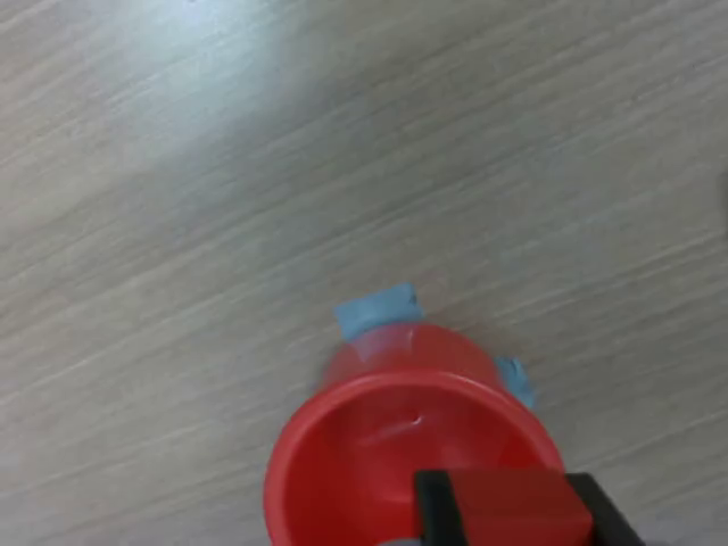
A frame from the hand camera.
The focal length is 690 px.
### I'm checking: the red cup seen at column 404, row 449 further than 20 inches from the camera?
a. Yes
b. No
b

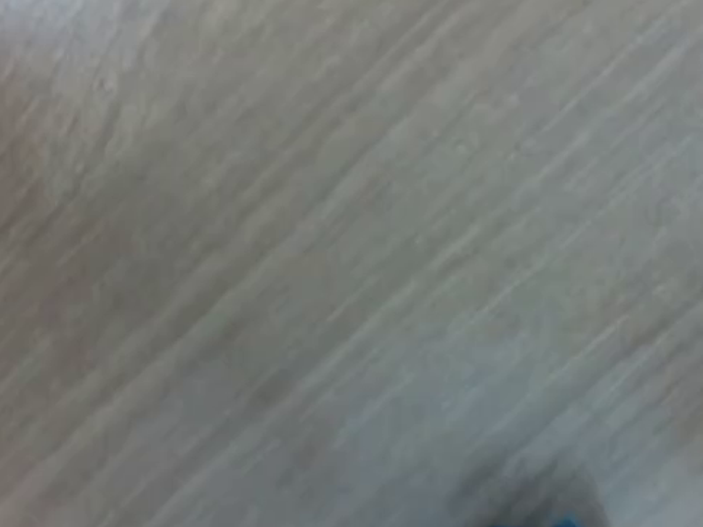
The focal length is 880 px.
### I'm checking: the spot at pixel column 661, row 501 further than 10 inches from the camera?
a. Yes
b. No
b

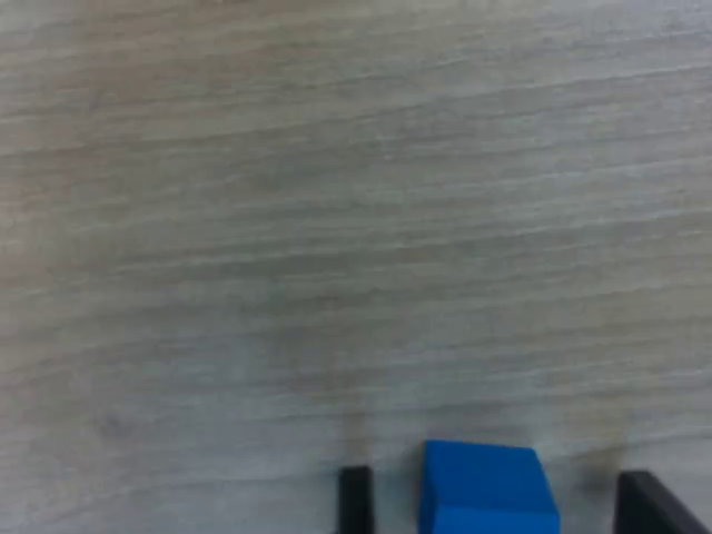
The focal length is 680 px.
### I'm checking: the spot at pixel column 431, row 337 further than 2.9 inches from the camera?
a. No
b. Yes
b

